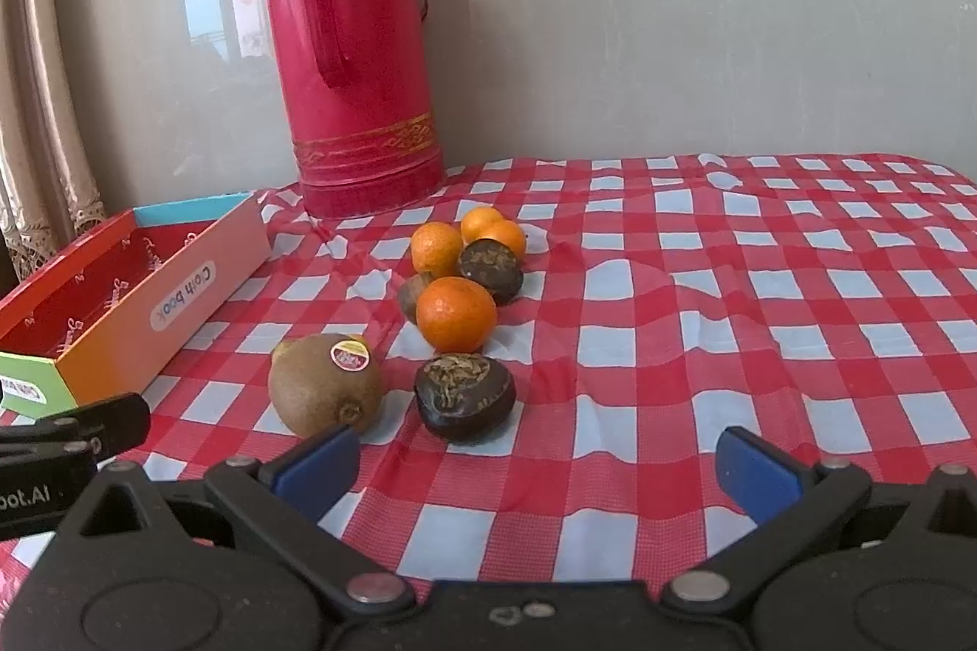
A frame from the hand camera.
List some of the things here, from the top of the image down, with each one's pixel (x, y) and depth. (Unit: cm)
- orange fruit: [472, 225]; 37.4 cm
- orange fruit: [506, 232]; 35.3 cm
- orange fruit: [436, 248]; 33.9 cm
- dark brown round fruit: [489, 263]; 32.1 cm
- dark brown round fruit: [408, 294]; 30.3 cm
- orange fruit: [454, 314]; 27.0 cm
- brown kiwi fruit: [317, 383]; 21.7 cm
- dark brown round fruit: [461, 398]; 22.4 cm

